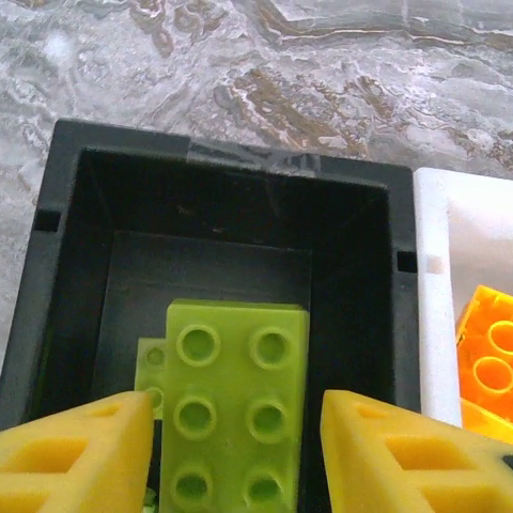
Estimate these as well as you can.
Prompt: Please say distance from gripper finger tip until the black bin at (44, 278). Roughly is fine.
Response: 7 centimetres

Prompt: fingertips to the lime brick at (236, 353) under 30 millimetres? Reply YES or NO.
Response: YES

